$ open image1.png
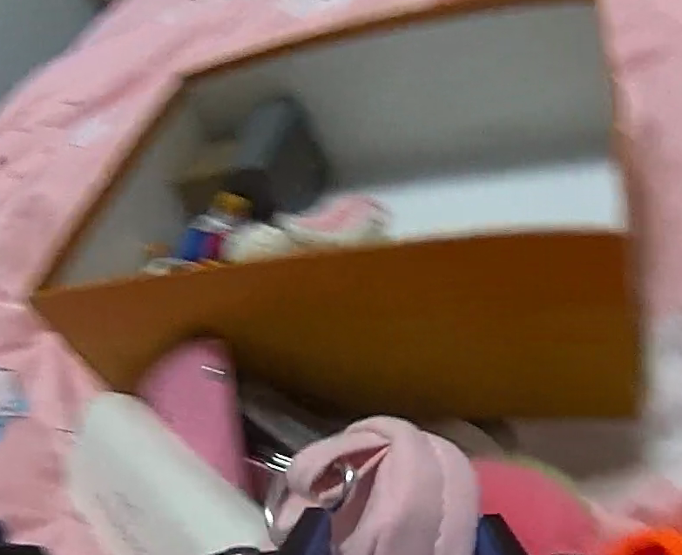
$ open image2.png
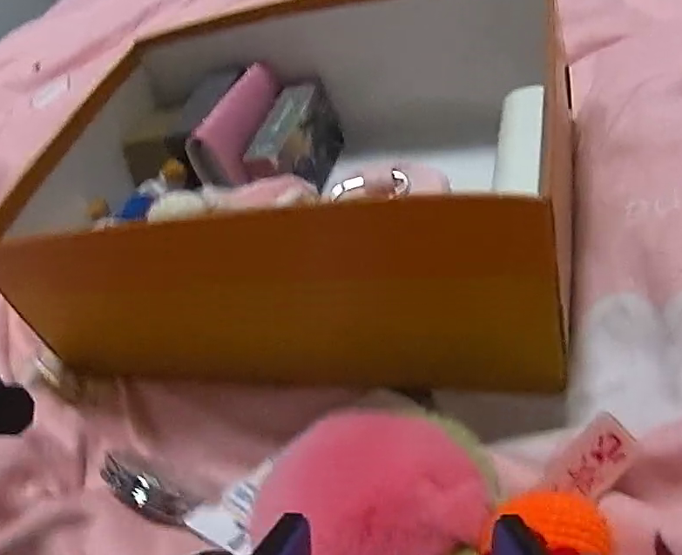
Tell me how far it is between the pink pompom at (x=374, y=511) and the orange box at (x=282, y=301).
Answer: 12 cm.
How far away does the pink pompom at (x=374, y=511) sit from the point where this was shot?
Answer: 19 cm.
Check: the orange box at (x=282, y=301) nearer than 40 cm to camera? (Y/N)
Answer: Y.
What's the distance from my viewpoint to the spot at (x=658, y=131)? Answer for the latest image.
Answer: 31 cm.
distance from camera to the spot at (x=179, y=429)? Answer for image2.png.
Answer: 34 cm.
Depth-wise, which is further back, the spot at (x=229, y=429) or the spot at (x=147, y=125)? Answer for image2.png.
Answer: The spot at (x=147, y=125).
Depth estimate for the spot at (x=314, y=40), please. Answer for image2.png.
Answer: 42 cm.
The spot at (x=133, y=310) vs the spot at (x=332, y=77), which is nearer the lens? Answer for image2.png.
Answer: The spot at (x=133, y=310).
